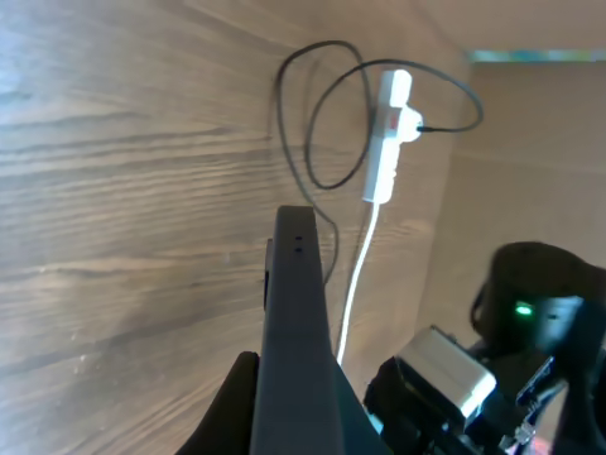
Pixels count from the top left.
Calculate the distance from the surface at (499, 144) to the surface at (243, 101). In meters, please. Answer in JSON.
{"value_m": 0.761}
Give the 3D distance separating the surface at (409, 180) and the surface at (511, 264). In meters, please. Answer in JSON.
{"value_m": 0.581}
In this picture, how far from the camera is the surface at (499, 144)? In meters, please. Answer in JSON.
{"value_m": 0.973}
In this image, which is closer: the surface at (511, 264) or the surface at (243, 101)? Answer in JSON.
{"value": "surface at (511, 264)"}
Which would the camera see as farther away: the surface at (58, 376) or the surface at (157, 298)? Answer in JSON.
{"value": "surface at (157, 298)"}
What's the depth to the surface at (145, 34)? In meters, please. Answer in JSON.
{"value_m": 0.311}
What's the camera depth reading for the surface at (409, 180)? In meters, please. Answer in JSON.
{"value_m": 0.832}
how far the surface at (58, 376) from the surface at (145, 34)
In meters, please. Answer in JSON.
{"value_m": 0.278}
